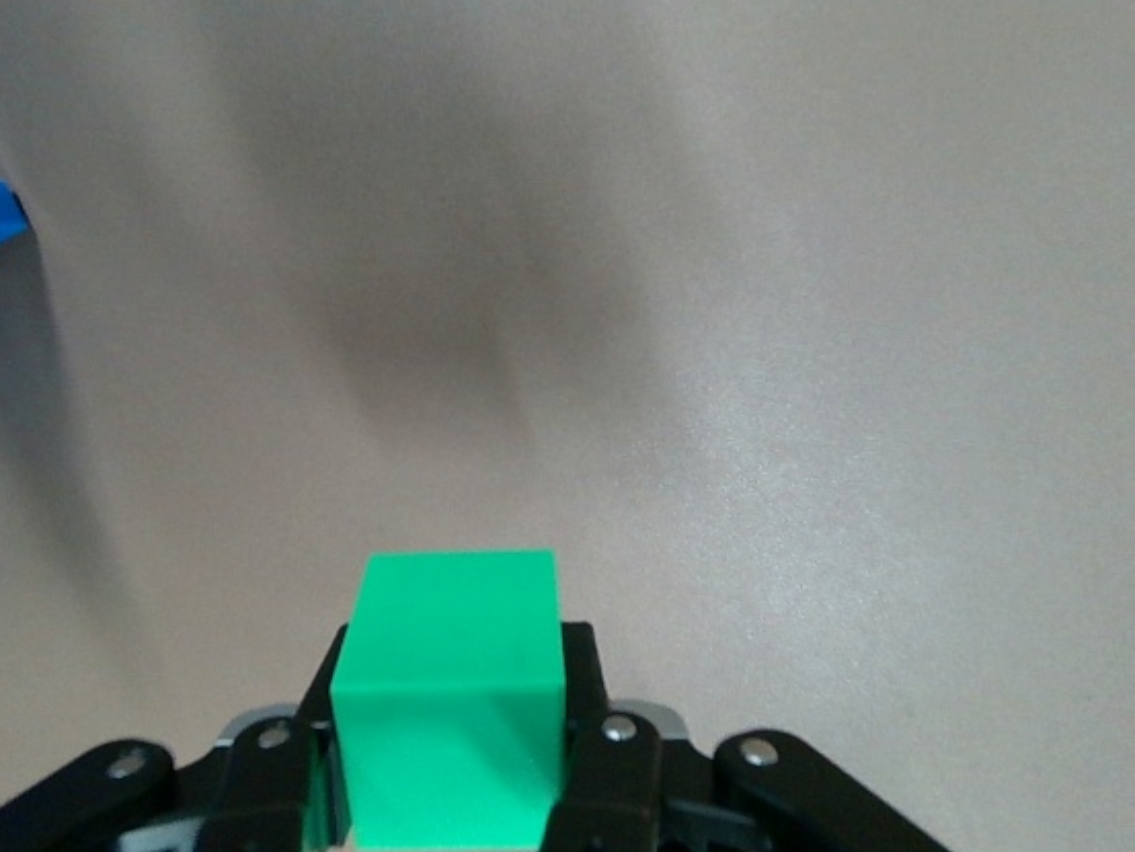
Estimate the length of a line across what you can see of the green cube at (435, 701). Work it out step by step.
Physical size ≈ 3.4 cm
Edges: (331, 701), (565, 701)
Apparent size = 565 − 331 = 234 px
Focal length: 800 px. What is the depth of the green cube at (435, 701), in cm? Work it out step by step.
Distance from the camera = focal length × physical size / apparent size = 800 × 3.4 / 234 = 11.6 cm
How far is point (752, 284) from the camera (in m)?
0.235
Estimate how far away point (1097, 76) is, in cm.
21.5
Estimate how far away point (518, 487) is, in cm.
25.4
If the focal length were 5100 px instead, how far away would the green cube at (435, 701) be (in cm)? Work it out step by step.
Distance from the camera = focal length × physical size / apparent size = 5100 × 3.4 / 234 = 74.1 cm
